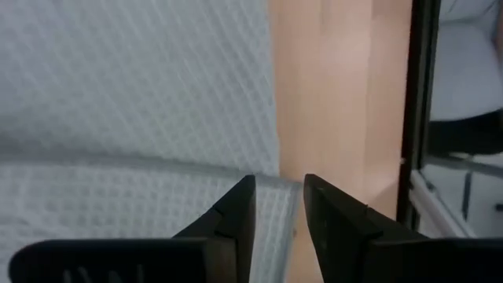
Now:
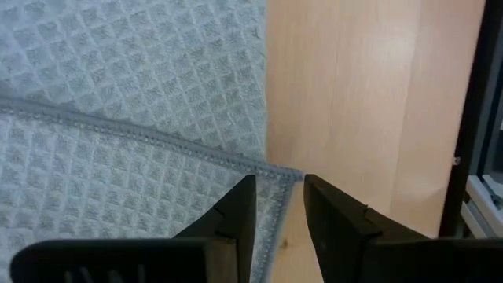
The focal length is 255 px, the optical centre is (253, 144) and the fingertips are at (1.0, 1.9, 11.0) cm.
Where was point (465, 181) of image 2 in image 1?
[409, 175]
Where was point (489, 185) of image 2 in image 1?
[424, 176]
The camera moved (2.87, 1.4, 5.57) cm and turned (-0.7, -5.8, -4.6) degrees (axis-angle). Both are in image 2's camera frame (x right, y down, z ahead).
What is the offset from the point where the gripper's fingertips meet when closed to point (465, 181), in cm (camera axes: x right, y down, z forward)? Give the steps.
In image 1: (409, 175)
Lens distortion: small, but the parallax is too slight for a reliable depth
Depth by eye ≈ 15.5 cm
Right of the camera ≈ 13.1 cm
Down from the camera ≈ 2.3 cm
Offset = (right, down, depth) − fingertips = (13.1, 2.3, 15.5) − (1.0, 1.9, 11.0) = (12.1, 0.4, 4.5) cm
Is that point where the fingertips would close? no
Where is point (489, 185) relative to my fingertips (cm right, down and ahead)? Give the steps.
In image 1: (424, 176)
Lens distortion: small
Corrected for the turn = (424, 176) rotated by (0.7, 5.8, 4.6) degrees = (461, 191)
Disparity in x = 461 − 489 = -28 px
Pixels from centre = 461 − 253 = 208 px
Depth = (focal length × move right − pixels from centre × move ahead) ÷ disparity = (255 × 2.87 − 208 × 5.57) ÷ (-28) = (731.85 − 1158.56) ÷ (-28) = -426.71 ÷ (-28) = 15.2 cm
Right of the camera = (x − centre x) × depth ÷ focal length = (489 − 253) × 15.2 ÷ 255 = 14.1 cm
Down from the camera = (y − centre y) × depth ÷ focal length = (185 − 144) × 15.2 ÷ 255 = 2.4 cm
Offset = (right, down, depth) − fingertips = (14.1, 2.4, 15.2) − (1.0, 1.9, 11.0) = (13.1, 0.5, 4.2) cm
Is that point where the fingertips would close? no
